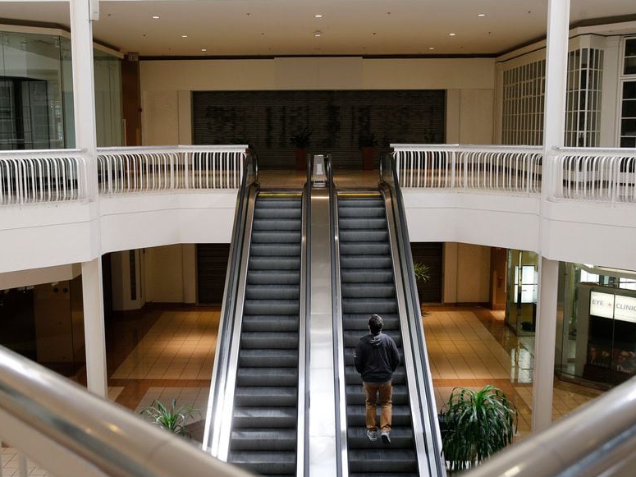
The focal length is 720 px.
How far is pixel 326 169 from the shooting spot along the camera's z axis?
52.9 feet

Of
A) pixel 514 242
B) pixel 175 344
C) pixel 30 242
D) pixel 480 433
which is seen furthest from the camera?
pixel 175 344

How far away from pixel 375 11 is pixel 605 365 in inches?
370

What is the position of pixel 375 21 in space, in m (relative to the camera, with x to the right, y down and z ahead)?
(1.30, -4.89, 16.32)

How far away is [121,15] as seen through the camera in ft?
50.2

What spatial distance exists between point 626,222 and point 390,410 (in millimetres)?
5334

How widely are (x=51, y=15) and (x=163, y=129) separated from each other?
850cm

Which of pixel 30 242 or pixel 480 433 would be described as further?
pixel 30 242

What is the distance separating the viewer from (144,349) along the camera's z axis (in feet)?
62.5

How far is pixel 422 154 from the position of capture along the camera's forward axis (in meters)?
25.4

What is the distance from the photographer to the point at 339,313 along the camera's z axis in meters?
10.9

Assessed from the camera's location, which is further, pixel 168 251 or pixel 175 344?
pixel 168 251

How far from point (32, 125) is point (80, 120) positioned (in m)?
4.48

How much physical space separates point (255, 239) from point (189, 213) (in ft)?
7.41

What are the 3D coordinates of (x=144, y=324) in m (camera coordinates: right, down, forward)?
(-5.21, 2.60, 21.72)

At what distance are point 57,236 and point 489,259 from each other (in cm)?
1535

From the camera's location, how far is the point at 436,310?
23287mm

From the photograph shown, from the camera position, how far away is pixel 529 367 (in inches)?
693

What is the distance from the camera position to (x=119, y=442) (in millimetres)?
901

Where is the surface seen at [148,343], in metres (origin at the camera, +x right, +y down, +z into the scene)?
(-4.60, 2.86, 19.61)

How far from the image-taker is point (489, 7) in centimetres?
1447

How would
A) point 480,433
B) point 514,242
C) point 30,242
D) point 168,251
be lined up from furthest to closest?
point 168,251
point 514,242
point 30,242
point 480,433

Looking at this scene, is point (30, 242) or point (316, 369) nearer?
point (316, 369)
